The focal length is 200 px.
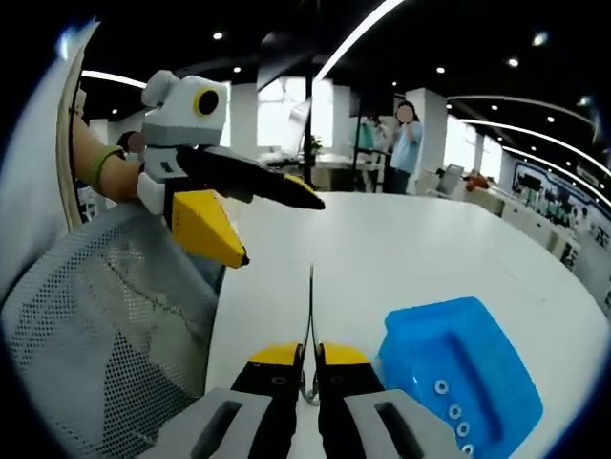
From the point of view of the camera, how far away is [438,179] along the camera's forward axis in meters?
2.493

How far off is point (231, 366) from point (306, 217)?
1.229 feet

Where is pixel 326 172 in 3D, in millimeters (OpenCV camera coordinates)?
(255, -1019, 2722)

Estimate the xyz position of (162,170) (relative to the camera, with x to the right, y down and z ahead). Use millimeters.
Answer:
(-84, -43, 89)

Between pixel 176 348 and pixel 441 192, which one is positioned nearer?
pixel 176 348

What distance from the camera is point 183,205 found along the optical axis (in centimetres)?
7.5

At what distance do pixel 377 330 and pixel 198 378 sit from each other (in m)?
0.192

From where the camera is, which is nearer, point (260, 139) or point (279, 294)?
point (279, 294)

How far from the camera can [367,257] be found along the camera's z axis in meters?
0.326

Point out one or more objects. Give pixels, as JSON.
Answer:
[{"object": "container", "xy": [458, 382]}, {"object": "mesh chair", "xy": [115, 325]}]

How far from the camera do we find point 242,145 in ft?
11.261

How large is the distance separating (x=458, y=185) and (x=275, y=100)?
11.363 feet

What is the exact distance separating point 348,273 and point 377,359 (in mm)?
142

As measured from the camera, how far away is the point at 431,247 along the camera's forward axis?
36.5cm

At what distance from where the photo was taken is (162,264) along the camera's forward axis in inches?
6.57

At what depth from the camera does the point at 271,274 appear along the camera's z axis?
0.279 m

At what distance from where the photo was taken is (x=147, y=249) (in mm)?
153

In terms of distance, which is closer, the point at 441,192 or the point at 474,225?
the point at 474,225
